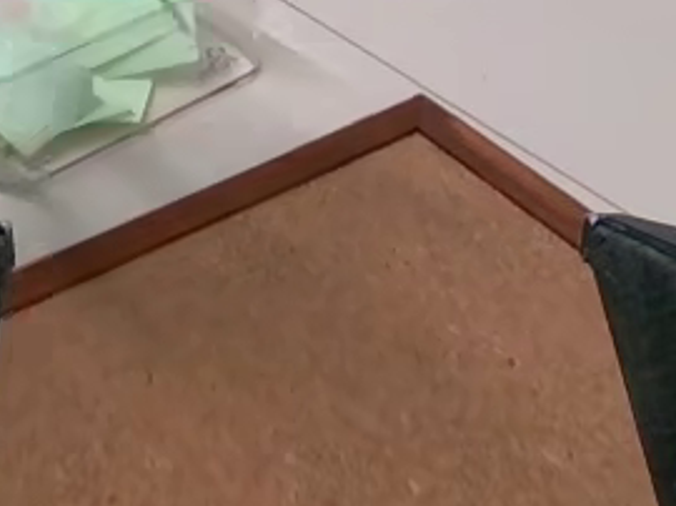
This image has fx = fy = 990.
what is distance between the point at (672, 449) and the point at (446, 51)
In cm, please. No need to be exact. 40
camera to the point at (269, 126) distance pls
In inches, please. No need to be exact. 17
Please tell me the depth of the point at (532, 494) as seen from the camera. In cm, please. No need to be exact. 29
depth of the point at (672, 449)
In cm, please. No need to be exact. 9
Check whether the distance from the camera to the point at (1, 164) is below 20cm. no
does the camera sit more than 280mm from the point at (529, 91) yes
